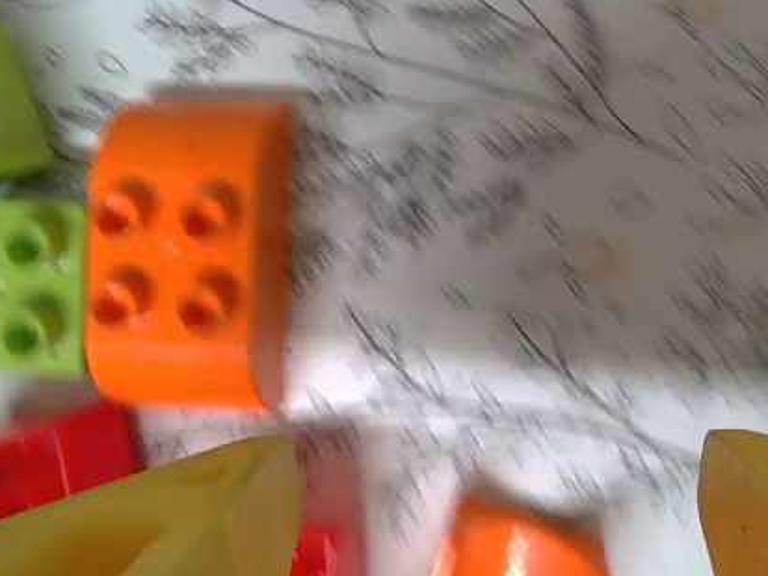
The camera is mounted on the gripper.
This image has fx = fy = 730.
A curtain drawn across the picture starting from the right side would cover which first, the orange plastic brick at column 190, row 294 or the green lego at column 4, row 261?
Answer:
the orange plastic brick
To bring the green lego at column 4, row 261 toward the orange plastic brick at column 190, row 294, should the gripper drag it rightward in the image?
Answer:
yes
